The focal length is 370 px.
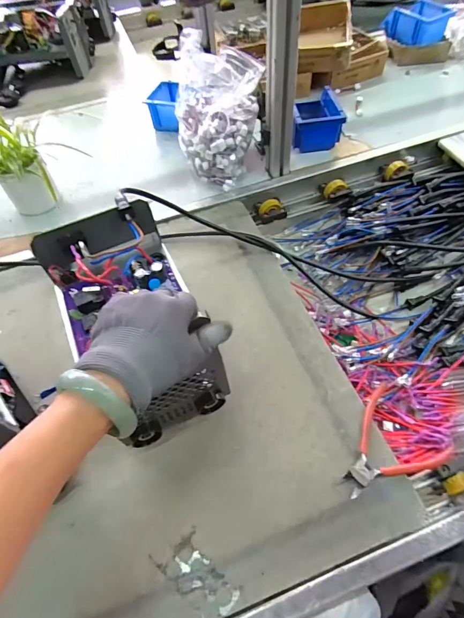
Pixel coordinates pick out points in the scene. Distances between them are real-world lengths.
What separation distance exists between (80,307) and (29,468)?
0.664 ft

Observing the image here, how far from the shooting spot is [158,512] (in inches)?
17.34

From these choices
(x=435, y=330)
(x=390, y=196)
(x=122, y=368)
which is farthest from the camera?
(x=390, y=196)

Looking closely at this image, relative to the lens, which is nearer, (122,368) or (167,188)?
(122,368)

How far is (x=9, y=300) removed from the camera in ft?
2.119

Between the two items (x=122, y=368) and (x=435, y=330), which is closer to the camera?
(x=122, y=368)

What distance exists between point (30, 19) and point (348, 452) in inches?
51.88

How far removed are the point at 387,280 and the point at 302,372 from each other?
11.56 inches

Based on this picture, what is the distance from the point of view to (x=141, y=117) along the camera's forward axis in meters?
1.052

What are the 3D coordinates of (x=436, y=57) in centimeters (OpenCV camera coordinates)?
(53.9, -66.2, 97.9)

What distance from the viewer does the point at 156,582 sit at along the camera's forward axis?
0.401 metres

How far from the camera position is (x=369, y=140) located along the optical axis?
2.627ft

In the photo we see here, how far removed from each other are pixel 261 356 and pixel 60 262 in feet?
0.970

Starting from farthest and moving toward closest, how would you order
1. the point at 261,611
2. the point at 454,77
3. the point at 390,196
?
1. the point at 454,77
2. the point at 390,196
3. the point at 261,611

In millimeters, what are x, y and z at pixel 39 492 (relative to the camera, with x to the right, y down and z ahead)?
(-132, 126, 255)

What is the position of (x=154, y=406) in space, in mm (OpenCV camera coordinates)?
(-88, 111, 424)

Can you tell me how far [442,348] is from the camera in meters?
0.603

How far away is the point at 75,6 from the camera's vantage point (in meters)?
1.010

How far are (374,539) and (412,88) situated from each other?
1012 mm

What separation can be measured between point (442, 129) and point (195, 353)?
840 millimetres

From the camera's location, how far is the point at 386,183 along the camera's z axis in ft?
2.595

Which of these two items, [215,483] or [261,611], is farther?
[215,483]

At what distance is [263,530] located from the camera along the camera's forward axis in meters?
0.420
